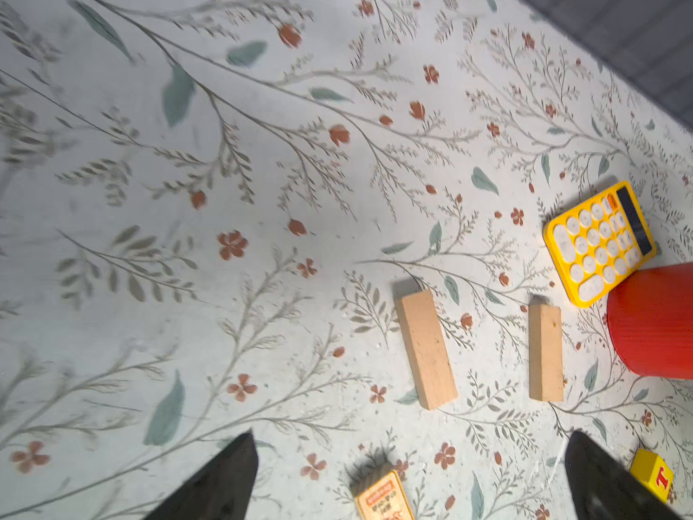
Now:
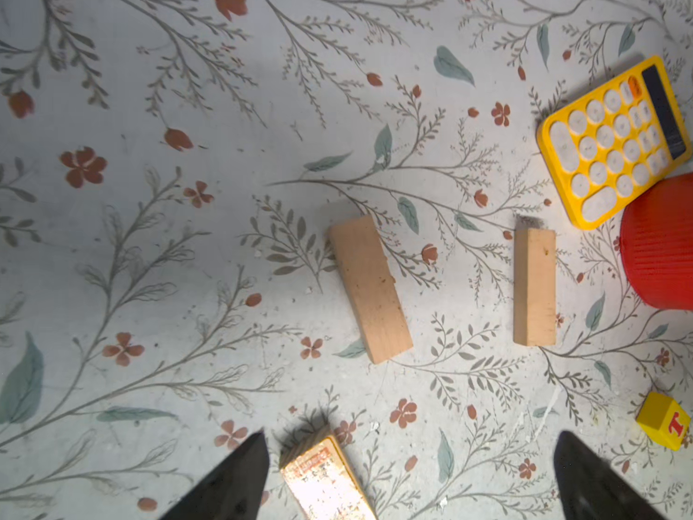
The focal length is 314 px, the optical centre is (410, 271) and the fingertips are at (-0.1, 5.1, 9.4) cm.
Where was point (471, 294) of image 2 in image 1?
[497, 355]
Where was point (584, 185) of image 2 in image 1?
[579, 273]
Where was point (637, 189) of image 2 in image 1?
[618, 277]
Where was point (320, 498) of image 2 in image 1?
out of view
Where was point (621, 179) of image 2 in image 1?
[606, 269]
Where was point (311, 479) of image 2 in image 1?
[378, 509]
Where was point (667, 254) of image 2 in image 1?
[643, 330]
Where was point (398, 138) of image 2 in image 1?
[446, 231]
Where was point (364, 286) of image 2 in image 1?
[423, 344]
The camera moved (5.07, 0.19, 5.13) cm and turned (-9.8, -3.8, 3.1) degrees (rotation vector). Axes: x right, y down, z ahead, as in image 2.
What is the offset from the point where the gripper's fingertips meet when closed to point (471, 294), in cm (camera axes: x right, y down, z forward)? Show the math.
Match in image 1: (497, 355)
Lens distortion: small
With the camera's turn undone = (497, 355) rotated by (9.8, 3.8, -3.1) degrees = (520, 295)
Disparity in x = 520 - 471 = 49 px
Pixels from centre = 520 - 410 = 110 px
Depth = (focal length · move right - pixels from centre · move ahead) / disparity = (314 · 5.07 - 110 · 5.13) / 49 = (1591.98 - 564.3) / 49 = 1027.68 / 49 = 21.0 cm
Right of the camera = (x - centre x) · depth / focal length = (471 - 410) · 21.0 / 314 = 4.1 cm
Down from the camera = (y - centre y) · depth / focal length = (294 - 271) · 21.0 / 314 = 1.5 cm
From the fingertips = (right, down, depth) - fingertips = (4.1, 1.5, 21.0) - (-0.1, 5.1, 9.4) = (4.2, -3.6, 11.6) cm
Would closing now pinch that exact spot? no
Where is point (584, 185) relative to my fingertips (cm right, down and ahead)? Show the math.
Match in image 1: (579, 273)
Lens distortion: small
With the camera's turn undone = (579, 273) rotated by (9.8, 3.8, -3.1) degrees = (608, 207)
Disparity in x = 608 - 584 = 24 px
Pixels from centre = 608 - 410 = 198 px
Depth = (focal length · move right - pixels from centre · move ahead) / disparity = (314 · 5.07 - 198 · 5.13) / 24 = (1591.98 - 1015.74) / 24 = 576.24 / 24 = 24.0 cm
Right of the camera ≈ 13.3 cm
Down from the camera ≈ -6.2 cm
From the fingertips = (right, down, depth) - fingertips = (13.3, -6.2, 24.0) - (-0.1, 5.1, 9.4) = (13.4, -11.3, 14.6) cm
Would closing now pinch that exact spot? no
